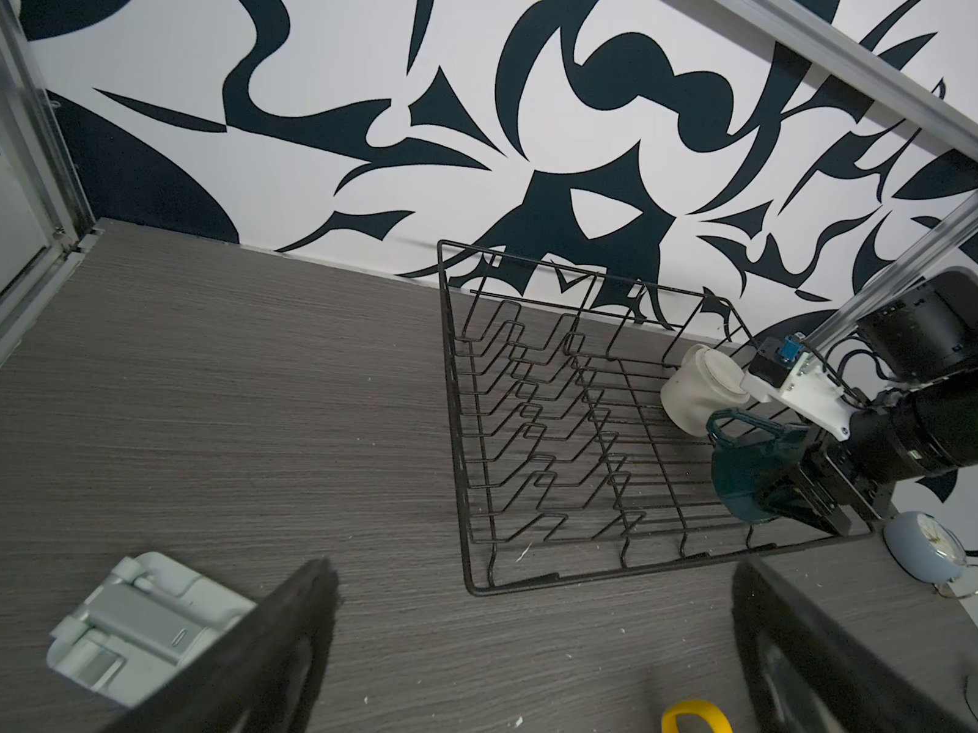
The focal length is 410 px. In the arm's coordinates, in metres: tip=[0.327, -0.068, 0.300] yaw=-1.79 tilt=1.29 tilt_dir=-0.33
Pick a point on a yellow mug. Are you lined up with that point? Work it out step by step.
Yellow mug: at (700, 708)
Where the gripper would land, going straight down: (376, 732)
Offset right in the picture ≈ 0.221 m
Offset up in the picture ≈ 0.011 m
Picture right, in the arm's axes = (cos(yaw), sin(yaw)) = (cos(-1.79), sin(-1.79)) = (-0.217, -0.976)
Picture up, in the arm's axes = (-sin(yaw), cos(yaw)) = (0.976, -0.217)
Move = offset right × picture right + offset up × picture up = 0.221 × (-0.217, -0.976) + 0.011 × (0.976, -0.217) = (-0.037, -0.218) m
Target = tip + move = (0.327, -0.068) + (-0.037, -0.218) = (0.290, -0.286) m
Distance to move = √((-0.037)² + (-0.218)²) = 0.221 m
Lined up (within 0.02 m)? 0.221 ≥ 0.02, so no
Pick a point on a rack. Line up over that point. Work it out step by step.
Rack: at (582, 479)
Where the gripper would land, going straight down: (376, 732)
Offset right in the picture ≈ 0.169 m
Offset up in the picture ≈ 0.201 m
Picture right, in the arm's axes = (cos(yaw), sin(yaw)) = (cos(-1.79), sin(-1.79)) = (-0.217, -0.976)
Picture up, in the arm's axes = (-sin(yaw), cos(yaw)) = (0.976, -0.217)
Move = offset right × picture right + offset up × picture up = 0.169 × (-0.217, -0.976) + 0.201 × (0.976, -0.217) = (0.160, -0.209) m
Target = tip + move = (0.327, -0.068) + (0.160, -0.209) = (0.487, -0.277) m
Distance to move = √(0.160² + (-0.209)²) = 0.263 m
Lined up before the move (within 0.02 m)? 0.263 ≥ 0.02, so no
